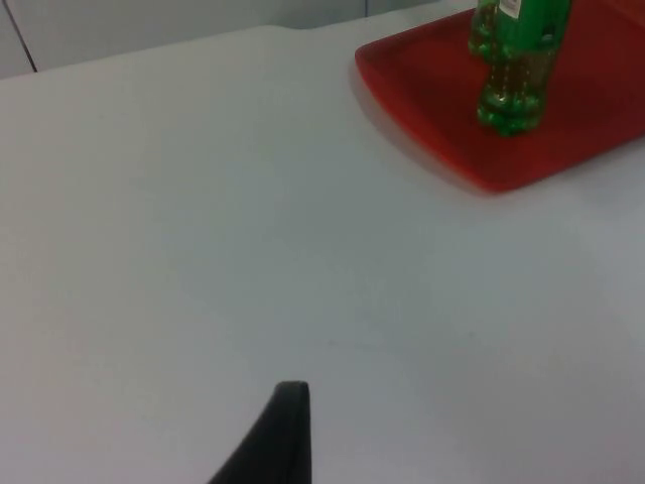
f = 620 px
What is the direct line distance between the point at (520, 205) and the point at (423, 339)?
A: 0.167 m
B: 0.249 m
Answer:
A
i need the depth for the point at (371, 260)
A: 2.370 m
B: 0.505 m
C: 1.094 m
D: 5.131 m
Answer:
B
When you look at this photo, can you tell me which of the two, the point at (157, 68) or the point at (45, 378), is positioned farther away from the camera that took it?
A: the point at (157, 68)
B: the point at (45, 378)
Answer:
A
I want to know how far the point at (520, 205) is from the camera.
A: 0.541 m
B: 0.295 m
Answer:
A
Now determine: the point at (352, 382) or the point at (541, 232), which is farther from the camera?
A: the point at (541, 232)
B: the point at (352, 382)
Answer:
A
